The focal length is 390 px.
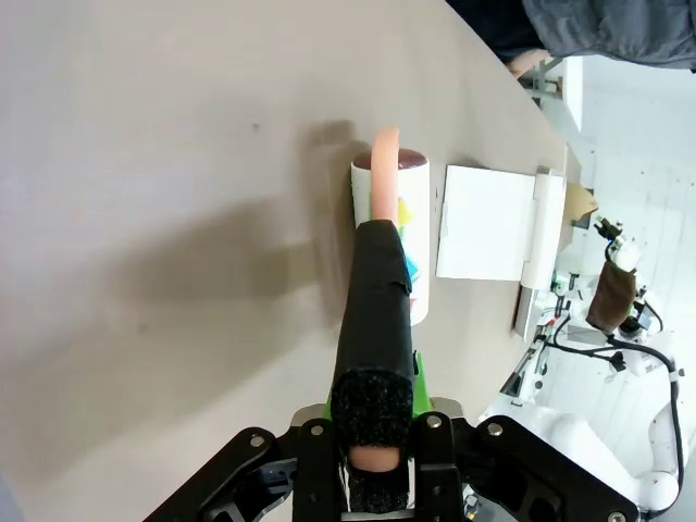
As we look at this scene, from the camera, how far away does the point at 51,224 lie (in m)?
0.100

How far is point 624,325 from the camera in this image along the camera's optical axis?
0.877 metres

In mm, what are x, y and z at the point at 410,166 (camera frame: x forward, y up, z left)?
(197, 59, -28)

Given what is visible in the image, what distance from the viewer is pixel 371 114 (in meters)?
0.224

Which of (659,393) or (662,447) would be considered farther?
(659,393)

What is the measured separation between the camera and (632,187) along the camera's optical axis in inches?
115.36

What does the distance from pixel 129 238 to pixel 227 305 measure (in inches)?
2.27

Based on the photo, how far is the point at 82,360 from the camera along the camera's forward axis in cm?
11.7

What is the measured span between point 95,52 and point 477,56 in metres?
0.357

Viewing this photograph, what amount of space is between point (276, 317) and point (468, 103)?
0.278 metres

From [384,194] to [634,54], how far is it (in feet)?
1.725

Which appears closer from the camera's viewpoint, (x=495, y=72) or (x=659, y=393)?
(x=495, y=72)

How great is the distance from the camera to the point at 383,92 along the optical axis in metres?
0.228

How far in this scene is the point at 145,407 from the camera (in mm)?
143

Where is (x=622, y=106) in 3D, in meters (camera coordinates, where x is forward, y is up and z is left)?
(2.793, 1.624, -2.477)

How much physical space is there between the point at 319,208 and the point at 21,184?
14.7cm

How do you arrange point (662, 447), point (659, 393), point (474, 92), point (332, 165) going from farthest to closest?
1. point (659, 393)
2. point (662, 447)
3. point (474, 92)
4. point (332, 165)

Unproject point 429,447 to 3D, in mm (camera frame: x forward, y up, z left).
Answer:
(94, -43, -19)

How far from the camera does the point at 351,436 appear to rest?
9.9cm

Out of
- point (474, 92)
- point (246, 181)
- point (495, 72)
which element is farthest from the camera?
point (495, 72)

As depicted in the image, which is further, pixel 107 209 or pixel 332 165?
pixel 332 165

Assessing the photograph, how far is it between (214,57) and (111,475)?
18.1 centimetres

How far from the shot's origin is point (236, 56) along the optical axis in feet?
0.461
